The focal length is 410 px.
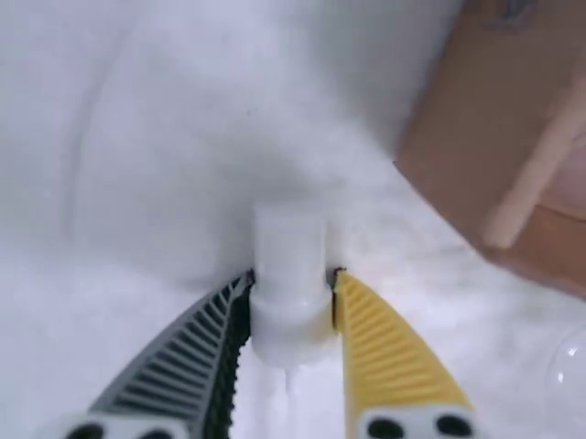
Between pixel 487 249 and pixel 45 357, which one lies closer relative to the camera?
pixel 487 249

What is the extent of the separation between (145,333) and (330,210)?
0.074 meters

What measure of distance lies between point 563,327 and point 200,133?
0.434 feet

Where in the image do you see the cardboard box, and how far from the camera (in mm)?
[512, 138], 67 mm

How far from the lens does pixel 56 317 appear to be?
0.133 metres

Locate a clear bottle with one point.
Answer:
(568, 365)

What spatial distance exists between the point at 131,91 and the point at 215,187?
0.033 m

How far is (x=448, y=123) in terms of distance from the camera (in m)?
0.092

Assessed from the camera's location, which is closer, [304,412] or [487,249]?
[487,249]

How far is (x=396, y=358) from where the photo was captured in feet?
0.314

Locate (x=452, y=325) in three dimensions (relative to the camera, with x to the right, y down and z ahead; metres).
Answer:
(0.052, 0.034, 0.137)

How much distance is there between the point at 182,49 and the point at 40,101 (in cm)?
4.0

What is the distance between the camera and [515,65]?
71 mm

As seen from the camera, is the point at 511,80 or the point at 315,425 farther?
the point at 315,425

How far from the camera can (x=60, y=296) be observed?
0.130 m

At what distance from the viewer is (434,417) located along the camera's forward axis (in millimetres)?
78

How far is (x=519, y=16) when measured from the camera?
74 millimetres

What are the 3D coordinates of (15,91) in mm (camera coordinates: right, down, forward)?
(-72, -33, 107)

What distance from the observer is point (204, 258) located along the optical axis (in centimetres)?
12.6
